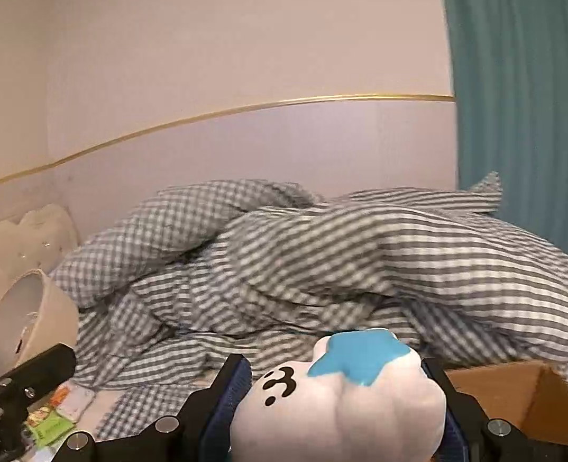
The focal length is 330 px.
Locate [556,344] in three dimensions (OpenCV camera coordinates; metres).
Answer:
(0.360, 0.141, 0.303)

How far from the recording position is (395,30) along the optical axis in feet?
3.71

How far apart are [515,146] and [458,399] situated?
5.286 feet

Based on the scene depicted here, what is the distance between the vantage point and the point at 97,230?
1582 millimetres

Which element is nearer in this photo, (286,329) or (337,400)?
(337,400)

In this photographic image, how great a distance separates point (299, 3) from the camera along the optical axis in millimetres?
1150

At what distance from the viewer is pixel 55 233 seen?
4.641ft

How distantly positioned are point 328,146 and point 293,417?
132.5cm

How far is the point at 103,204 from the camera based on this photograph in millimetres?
1531

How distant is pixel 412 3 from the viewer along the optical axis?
1075 millimetres

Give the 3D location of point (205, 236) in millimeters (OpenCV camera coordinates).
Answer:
(-158, 8, 645)

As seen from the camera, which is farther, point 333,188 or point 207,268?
point 333,188

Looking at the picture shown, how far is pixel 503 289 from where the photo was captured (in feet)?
1.15

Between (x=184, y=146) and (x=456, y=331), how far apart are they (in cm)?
131.9

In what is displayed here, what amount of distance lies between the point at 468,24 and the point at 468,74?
0.850 ft

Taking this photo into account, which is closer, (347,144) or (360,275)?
(360,275)

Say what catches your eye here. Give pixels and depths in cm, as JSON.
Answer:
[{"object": "cardboard box", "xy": [508, 392], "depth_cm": 31.8}, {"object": "white plush toy", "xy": [349, 418], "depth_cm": 6.7}]

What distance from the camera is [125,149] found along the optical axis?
1435 mm
